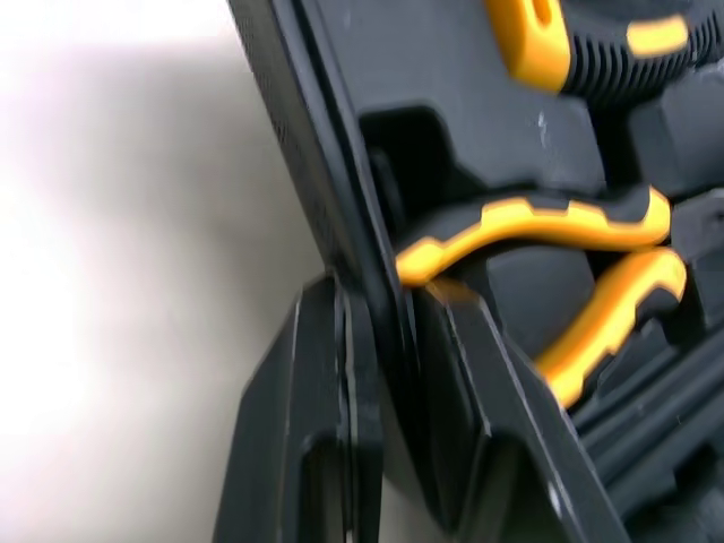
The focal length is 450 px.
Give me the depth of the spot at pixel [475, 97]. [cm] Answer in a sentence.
From the viewpoint of this photo, the spot at pixel [475, 97] is 9.9 cm away.
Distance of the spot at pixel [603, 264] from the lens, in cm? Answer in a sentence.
The camera is separated from the spot at pixel [603, 264] by 11.4 cm.
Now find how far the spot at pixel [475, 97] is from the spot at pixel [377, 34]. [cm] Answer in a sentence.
The Euclidean distance from the spot at pixel [377, 34] to the spot at pixel [475, 97] measures 2.7 cm.
